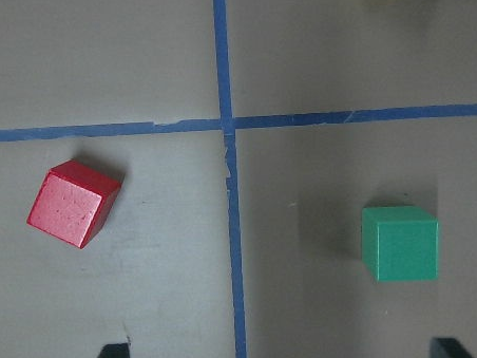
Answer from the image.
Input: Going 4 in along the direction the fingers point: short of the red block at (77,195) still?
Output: yes
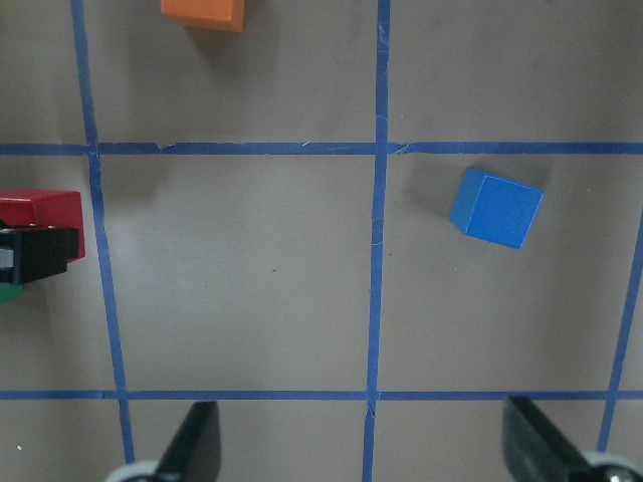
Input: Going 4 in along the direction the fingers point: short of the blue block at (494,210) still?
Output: yes
